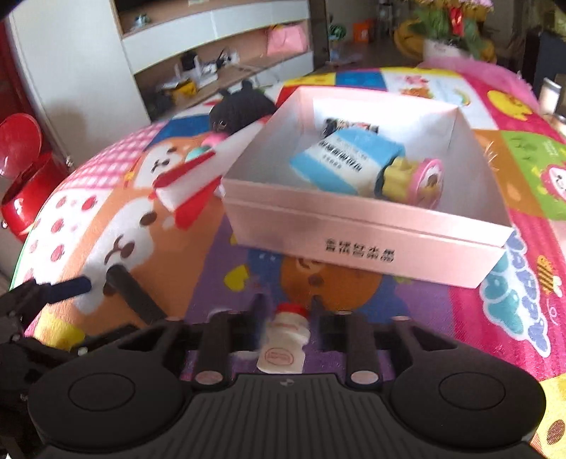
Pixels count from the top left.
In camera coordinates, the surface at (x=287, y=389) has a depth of 0.053 meters.
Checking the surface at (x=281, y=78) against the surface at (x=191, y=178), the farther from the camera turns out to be the surface at (x=281, y=78).
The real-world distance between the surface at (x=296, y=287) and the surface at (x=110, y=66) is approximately 1.234 meters.
